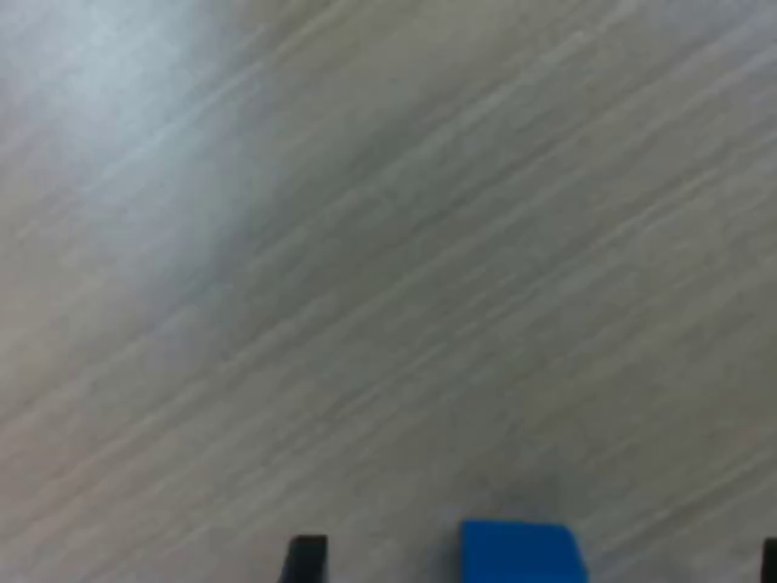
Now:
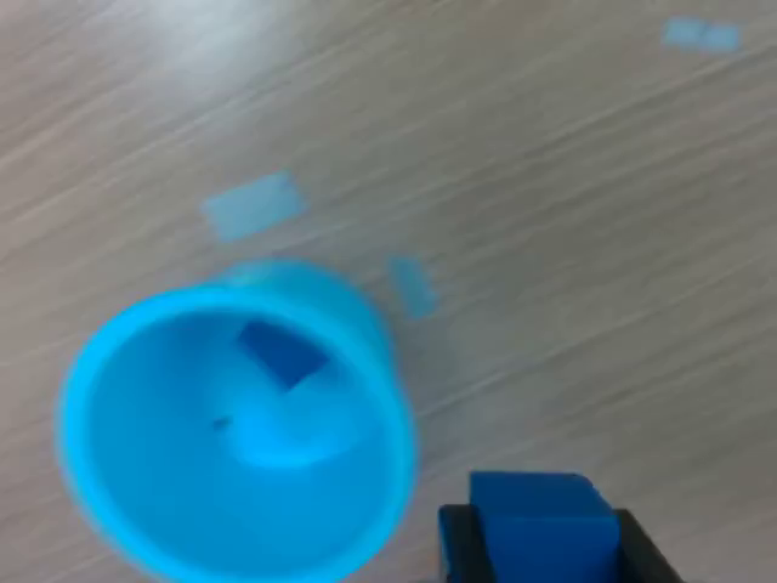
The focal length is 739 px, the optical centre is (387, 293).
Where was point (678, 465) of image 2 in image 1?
out of view
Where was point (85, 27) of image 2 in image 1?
out of view
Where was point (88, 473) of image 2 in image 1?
out of view
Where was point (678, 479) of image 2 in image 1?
out of view
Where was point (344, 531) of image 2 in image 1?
out of view
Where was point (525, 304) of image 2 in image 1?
out of view
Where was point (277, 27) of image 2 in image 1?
out of view
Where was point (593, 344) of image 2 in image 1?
out of view
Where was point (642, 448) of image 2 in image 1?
out of view
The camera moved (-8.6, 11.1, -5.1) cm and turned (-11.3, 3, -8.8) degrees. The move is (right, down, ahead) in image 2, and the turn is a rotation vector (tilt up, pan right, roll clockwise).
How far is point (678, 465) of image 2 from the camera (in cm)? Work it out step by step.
Same point in image 1: out of view, so can't triangulate
Estimated depth ≈ 28.3 cm
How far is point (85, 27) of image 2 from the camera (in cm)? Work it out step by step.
Same point in image 1: out of view, so can't triangulate
Estimated depth ≈ 24.9 cm
